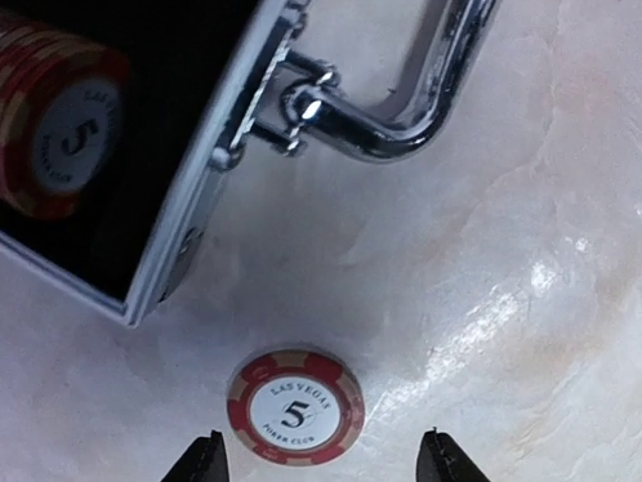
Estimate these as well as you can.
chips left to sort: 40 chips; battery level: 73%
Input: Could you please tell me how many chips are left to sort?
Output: 40 chips.
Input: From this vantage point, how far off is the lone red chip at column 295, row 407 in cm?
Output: 12.6 cm
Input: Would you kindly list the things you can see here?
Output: Poker chips, an open case, a chrome handle, a pale surface and gripper fingertips.
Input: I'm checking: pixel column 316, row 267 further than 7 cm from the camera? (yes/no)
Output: yes
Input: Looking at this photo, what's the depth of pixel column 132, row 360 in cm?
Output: 12.5 cm
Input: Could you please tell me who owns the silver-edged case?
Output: Sorry, the photo can't tell me that.
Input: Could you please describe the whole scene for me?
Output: A red poker chip with a white centre lies on a pale, marbled surface near two dark gripper fingertips. At the upper left is part of an open silver-edged case with a dark interior holding more red chips, and a shiny chrome handle is attached to its side.
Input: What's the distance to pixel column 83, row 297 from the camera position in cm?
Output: 8.6 cm
